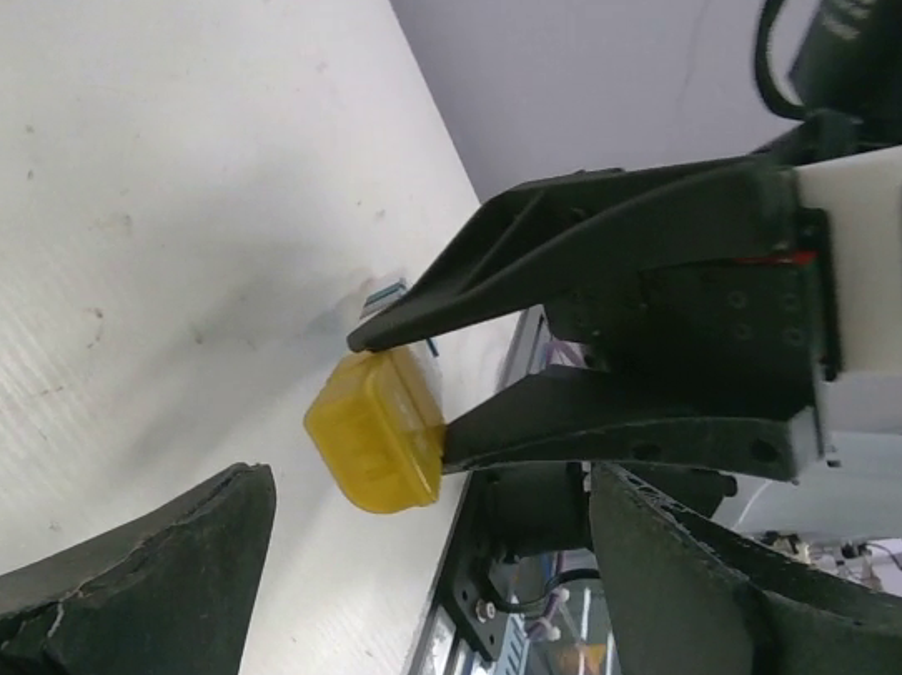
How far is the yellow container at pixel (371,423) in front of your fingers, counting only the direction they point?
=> around 24 mm
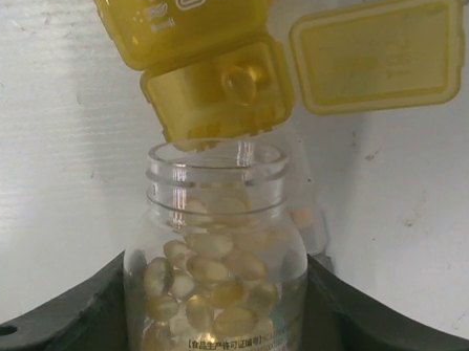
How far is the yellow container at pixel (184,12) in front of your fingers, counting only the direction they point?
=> around 19 mm
